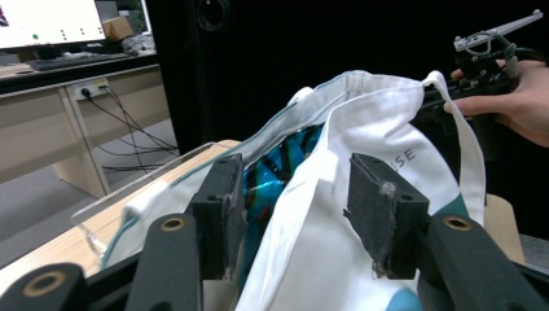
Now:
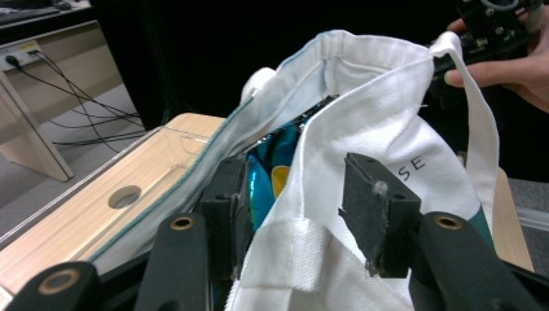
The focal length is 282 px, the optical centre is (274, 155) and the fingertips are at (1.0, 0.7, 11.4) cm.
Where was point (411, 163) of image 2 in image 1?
[404, 154]
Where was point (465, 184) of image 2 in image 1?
[446, 174]
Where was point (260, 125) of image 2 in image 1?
[300, 124]
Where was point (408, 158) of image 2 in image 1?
[402, 149]
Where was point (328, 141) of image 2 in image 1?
[345, 128]
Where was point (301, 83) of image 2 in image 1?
[329, 105]
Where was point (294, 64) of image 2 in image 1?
[326, 88]
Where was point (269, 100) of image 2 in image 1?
[307, 108]
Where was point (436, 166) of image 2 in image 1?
[424, 158]
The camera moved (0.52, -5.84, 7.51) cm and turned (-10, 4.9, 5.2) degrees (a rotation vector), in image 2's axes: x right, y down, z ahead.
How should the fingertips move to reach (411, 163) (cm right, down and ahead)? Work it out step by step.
Match in image 1: (404, 154)
Lens distortion: small
Corrected for the turn = (404, 154) rotated by (10, -4.9, -5.2) degrees = (375, 95)
Shift in y = 95 - 163 = -68 px
Pixels from centre = 95 - 155 = -60 px
Depth = (focal length * move down - pixels from centre * move ahead) / shift = (282 * (-5.84) - (-60) * 7.51) / (-68) = (-1646.88 - (-450.6)) / (-68) = -1196.28 / (-68) = 17.6 cm
Right of the camera = (x - centre x) * depth / focal length = (411 - 274) * 17.6 / 282 = 8.6 cm
Down from the camera = (y - centre y) * depth / focal length = (163 - 155) * 17.6 / 282 = 0.5 cm
Offset = (right, down, depth) - fingertips = (8.6, 0.5, 17.6) - (1.0, 0.7, 11.4) = (7.6, -0.2, 6.2) cm
Would closing now pinch that exact spot? no
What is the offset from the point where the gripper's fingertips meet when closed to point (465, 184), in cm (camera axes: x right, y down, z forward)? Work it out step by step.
Match in image 1: (446, 174)
Lens distortion: small
Corrected for the turn = (446, 174) rotated by (10, -4.9, -5.2) degrees = (414, 111)
Shift in y = 111 - 184 = -73 px
Pixels from centre = 111 - 155 = -44 px
Depth = (focal length * move down - pixels from centre * move ahead) / shift = (282 * (-5.84) - (-44) * 7.51) / (-73) = (-1646.88 - (-330.44)) / (-73) = -1316.44 / (-73) = 18.0 cm
Right of the camera = (x - centre x) * depth / focal length = (465 - 274) * 18.0 / 282 = 12.2 cm
Down from the camera = (y - centre y) * depth / focal length = (184 - 155) * 18.0 / 282 = 1.9 cm
Offset = (right, down, depth) - fingertips = (12.2, 1.9, 18.0) - (1.0, 0.7, 11.4) = (11.2, 1.2, 6.6) cm
Would closing now pinch that exact spot? no
